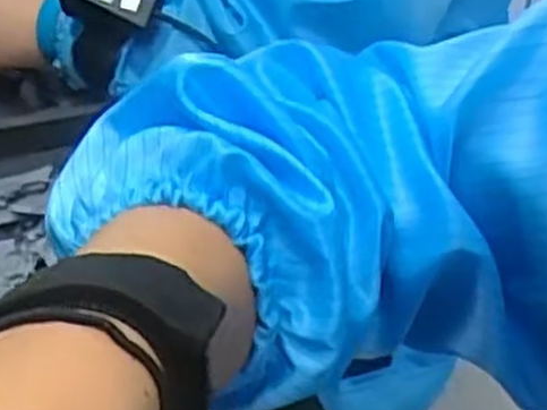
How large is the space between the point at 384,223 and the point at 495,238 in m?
0.039

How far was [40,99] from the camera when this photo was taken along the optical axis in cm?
73.5

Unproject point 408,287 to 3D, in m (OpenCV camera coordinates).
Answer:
(0.045, 0.028, 0.305)

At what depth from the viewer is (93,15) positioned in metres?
0.643

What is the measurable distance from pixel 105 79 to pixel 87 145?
15.69 inches

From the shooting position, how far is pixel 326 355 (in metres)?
0.261

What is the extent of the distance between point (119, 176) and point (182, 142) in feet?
0.080

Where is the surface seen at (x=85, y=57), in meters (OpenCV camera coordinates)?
(-0.141, -0.110, 0.681)

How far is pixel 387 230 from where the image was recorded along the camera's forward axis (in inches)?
11.71

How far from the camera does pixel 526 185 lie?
28.0cm

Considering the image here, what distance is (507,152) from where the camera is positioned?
287 mm

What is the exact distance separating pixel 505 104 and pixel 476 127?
0.012 metres

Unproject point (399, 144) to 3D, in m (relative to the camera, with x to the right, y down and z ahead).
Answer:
(0.042, -0.020, 0.309)

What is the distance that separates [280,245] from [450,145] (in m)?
0.069

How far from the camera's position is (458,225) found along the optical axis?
290 millimetres

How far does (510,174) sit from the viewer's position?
28.4 cm

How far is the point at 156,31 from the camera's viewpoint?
2.109 ft
